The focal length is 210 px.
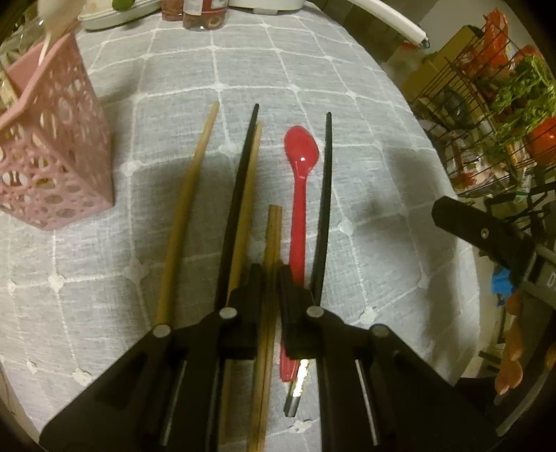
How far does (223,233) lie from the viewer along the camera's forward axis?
4.99 inches

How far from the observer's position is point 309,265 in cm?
13.5

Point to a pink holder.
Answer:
[52,166]

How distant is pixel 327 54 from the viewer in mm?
213

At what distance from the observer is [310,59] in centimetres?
20.0

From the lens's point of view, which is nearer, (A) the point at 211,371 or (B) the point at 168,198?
(A) the point at 211,371

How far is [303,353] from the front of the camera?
6.4 cm

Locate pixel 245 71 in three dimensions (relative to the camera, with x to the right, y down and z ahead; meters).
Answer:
(-0.022, -0.142, 0.170)

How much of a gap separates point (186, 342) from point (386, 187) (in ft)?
0.62

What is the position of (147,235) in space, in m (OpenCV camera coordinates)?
(-0.073, 0.010, 0.114)

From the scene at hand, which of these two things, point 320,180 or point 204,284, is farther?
point 320,180

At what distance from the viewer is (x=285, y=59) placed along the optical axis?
0.19 m

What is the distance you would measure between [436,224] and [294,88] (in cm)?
16.9

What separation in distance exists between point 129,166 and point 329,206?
145mm

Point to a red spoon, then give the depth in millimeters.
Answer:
(300, 180), 147 millimeters

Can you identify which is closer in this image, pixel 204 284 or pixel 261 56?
pixel 204 284

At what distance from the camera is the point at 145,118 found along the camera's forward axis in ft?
0.43

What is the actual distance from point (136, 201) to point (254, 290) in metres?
0.09

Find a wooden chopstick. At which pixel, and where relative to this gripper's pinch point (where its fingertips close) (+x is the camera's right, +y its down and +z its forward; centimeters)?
[273,243], offset (0.3, -2.0, -0.1)

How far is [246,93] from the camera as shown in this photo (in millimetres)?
162
